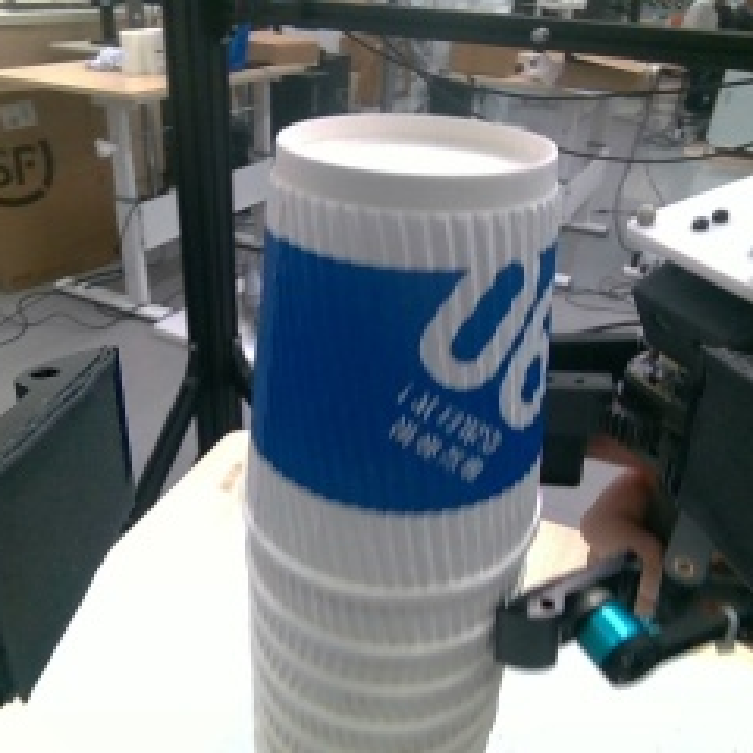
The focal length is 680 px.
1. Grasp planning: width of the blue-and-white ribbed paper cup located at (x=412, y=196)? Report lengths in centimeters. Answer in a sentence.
The blue-and-white ribbed paper cup located at (x=412, y=196) measures 6.1 centimeters across.
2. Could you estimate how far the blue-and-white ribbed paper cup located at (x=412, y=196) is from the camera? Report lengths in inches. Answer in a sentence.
The blue-and-white ribbed paper cup located at (x=412, y=196) lies at roughly 4.5 inches from the camera.
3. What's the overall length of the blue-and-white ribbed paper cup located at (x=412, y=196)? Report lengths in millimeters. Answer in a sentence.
The estimate for the length of the blue-and-white ribbed paper cup located at (x=412, y=196) is 127 millimeters.
